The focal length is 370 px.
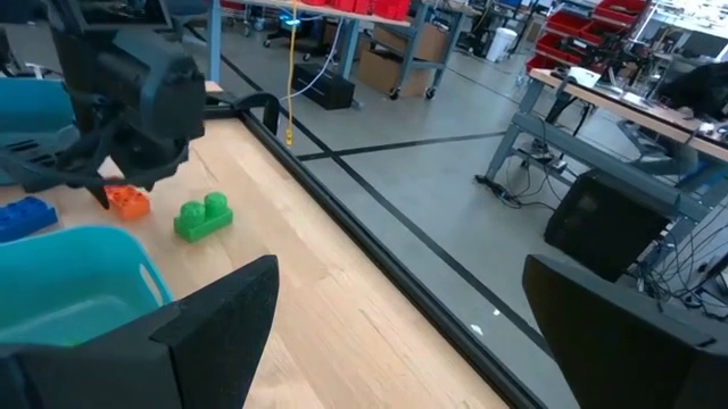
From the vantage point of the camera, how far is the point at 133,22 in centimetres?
28.9

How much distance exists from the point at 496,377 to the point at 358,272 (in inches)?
7.55

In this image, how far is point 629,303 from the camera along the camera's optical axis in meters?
0.073

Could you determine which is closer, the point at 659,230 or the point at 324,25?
the point at 659,230

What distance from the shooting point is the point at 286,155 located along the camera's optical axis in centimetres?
61.8

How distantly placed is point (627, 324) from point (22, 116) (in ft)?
2.191

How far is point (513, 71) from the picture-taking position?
5.830m

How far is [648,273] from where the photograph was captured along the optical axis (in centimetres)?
205.3

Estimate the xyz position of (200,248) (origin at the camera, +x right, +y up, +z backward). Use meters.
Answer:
(-0.193, -0.049, -0.429)

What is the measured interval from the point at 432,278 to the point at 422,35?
8.880ft

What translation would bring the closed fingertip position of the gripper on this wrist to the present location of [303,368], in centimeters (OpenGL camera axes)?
(-7.0, -13.3, -23.5)

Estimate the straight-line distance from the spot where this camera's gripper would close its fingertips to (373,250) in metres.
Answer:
0.376

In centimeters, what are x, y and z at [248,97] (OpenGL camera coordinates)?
(-22.8, 21.2, -71.3)

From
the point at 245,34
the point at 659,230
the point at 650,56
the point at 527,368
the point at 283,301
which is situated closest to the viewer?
the point at 283,301

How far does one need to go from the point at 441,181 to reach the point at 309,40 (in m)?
2.989

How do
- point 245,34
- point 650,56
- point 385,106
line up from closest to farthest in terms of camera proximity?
point 650,56, point 385,106, point 245,34

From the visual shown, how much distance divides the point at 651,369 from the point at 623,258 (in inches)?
92.03

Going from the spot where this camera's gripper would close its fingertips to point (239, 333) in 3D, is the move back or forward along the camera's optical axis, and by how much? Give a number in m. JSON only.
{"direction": "back", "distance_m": 0.028}

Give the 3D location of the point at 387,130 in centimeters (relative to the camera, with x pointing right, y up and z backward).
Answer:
(17.6, 64.5, -311.5)

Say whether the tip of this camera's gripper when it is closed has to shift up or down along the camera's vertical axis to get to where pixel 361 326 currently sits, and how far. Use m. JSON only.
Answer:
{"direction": "down", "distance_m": 0.111}

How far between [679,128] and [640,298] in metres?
2.238

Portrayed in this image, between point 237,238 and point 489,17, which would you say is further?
point 489,17

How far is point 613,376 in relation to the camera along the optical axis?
0.073m

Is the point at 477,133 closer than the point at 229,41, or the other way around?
the point at 477,133

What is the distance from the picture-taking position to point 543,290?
96 millimetres

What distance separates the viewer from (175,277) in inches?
15.26

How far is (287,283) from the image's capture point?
0.420 meters
